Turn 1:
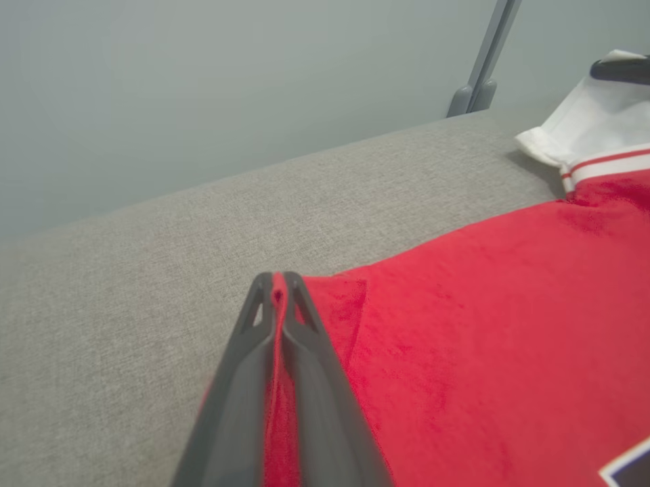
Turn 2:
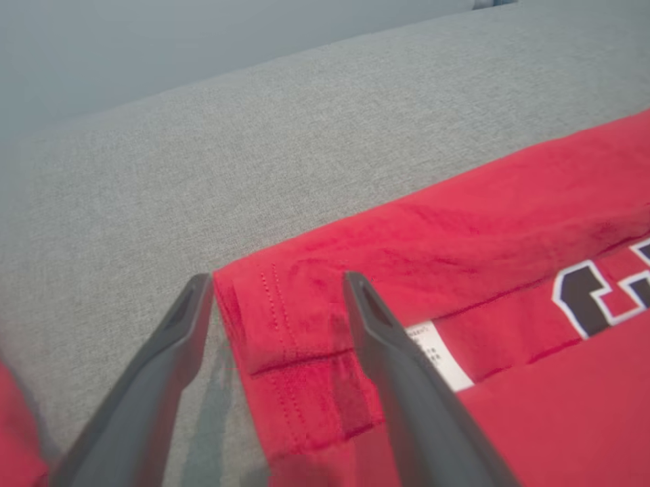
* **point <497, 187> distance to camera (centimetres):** 18
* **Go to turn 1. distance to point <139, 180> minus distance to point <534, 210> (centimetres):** 24
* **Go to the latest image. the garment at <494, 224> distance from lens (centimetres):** 16
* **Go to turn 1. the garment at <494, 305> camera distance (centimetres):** 16
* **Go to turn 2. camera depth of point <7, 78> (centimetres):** 39
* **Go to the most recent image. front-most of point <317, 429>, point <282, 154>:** point <317, 429>
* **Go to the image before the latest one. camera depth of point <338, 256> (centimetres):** 18
